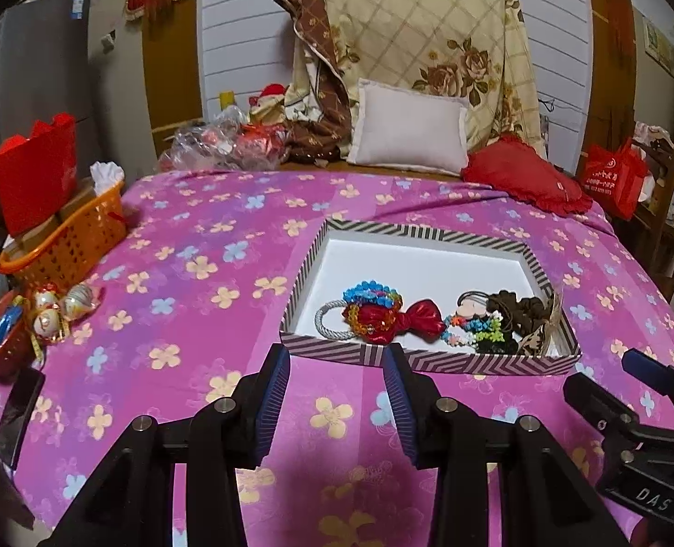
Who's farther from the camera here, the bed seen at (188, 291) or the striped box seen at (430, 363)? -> The bed
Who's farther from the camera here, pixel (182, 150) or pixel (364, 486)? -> Pixel (182, 150)
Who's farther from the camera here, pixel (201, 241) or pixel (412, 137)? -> Pixel (412, 137)
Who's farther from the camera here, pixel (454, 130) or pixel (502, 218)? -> Pixel (454, 130)
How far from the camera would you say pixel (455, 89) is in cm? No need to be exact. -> About 85 cm
